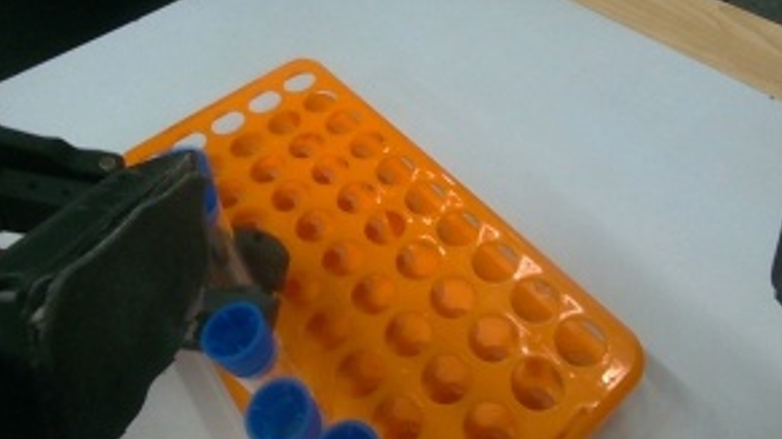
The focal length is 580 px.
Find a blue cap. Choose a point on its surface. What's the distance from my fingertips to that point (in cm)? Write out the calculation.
Where the fingertips would meet: at (476, 174), depth ≈ 11.2 cm
Blue cap: at (282, 416), depth ≈ 13.7 cm
Ahead = object depth − fingertip depth = 13.7 − 11.2 = 2.5 cm
Right of the fingertips ≈ -4.4 cm
Down from the fingertips ≈ 5.9 cm
Distance = √(ahead² + right² + down²) = √(2.5² + (-4.4)² + 5.9²) = 7.8 cm
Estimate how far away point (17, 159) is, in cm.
18.4
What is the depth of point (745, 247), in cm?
28.1
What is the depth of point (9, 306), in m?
0.053
